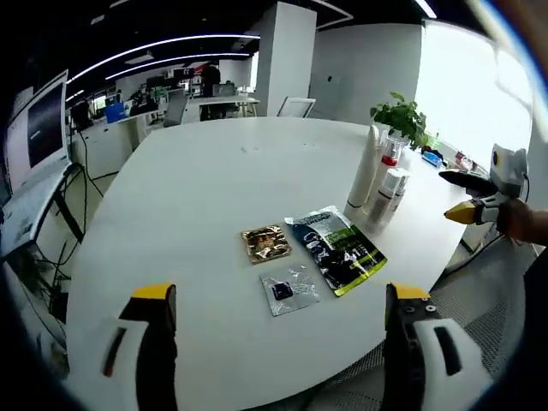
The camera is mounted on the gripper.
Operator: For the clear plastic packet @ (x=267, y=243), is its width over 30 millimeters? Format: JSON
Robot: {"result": true}
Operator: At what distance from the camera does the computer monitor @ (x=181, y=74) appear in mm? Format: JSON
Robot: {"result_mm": 3307}
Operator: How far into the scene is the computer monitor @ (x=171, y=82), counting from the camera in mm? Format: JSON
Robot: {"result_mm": 3406}
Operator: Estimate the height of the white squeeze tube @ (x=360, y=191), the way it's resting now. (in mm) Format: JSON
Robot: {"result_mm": 169}
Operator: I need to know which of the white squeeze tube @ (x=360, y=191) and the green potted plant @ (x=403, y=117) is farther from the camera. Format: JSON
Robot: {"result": "green potted plant"}
